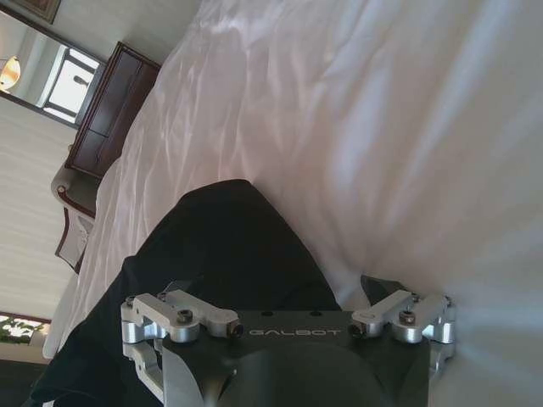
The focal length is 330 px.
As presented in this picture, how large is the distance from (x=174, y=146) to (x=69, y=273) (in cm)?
384.5

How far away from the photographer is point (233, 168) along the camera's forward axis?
14.96 inches

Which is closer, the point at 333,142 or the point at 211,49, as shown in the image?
the point at 333,142

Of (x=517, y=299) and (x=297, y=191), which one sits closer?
(x=517, y=299)

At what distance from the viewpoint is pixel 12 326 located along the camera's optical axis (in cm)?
458.0

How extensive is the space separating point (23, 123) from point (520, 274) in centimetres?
378.5

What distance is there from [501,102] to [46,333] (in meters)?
5.985

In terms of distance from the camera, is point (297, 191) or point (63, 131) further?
point (63, 131)

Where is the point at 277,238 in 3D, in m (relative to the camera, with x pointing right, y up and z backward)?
(0.007, -0.024, -0.244)

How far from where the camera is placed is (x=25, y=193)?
3.263 metres

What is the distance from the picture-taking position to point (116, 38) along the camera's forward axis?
298.2 centimetres

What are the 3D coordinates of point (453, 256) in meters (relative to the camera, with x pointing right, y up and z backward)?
(0.091, -0.025, -0.161)

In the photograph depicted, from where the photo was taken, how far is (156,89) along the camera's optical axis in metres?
1.336

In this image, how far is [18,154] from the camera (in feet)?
10.178

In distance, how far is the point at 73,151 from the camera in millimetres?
2829

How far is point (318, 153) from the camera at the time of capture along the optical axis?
0.264 meters

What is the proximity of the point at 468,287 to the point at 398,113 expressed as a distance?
4.63 inches

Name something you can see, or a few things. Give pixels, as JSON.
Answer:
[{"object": "shirt", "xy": [229, 246]}]
